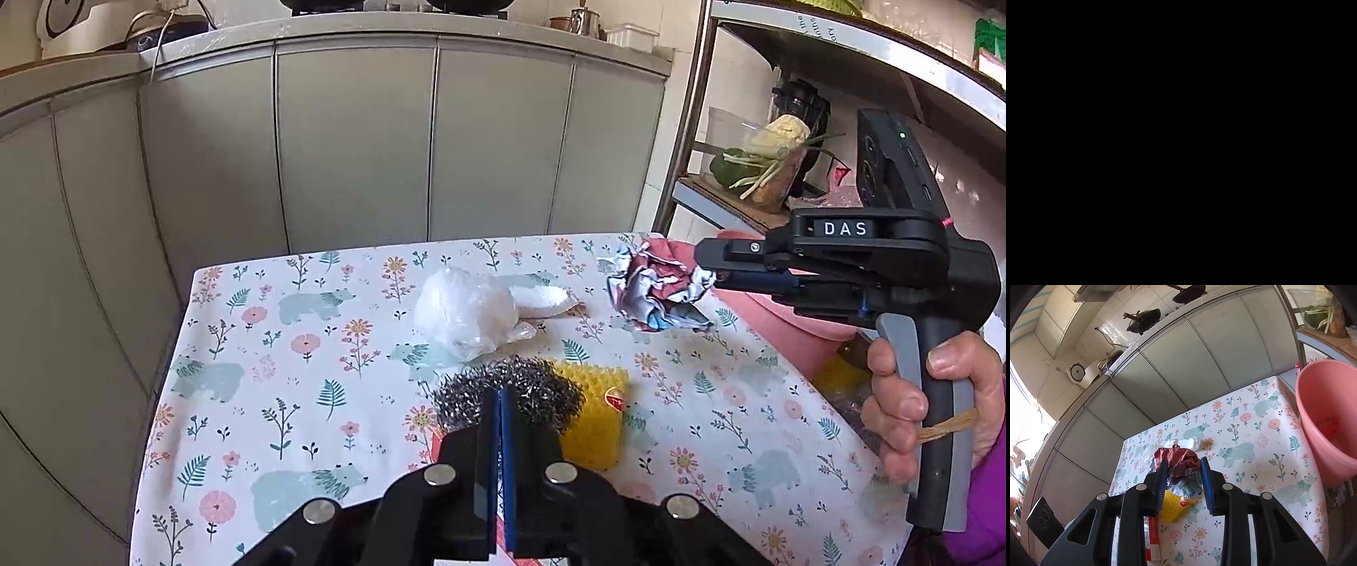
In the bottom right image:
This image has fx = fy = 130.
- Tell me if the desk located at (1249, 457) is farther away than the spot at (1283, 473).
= Yes.
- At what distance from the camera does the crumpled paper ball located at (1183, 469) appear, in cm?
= 13.0
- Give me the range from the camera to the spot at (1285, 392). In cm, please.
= 20.5
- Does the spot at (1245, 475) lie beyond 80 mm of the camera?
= Yes.
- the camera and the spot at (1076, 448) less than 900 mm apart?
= Yes.
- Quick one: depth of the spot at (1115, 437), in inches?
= 33.4
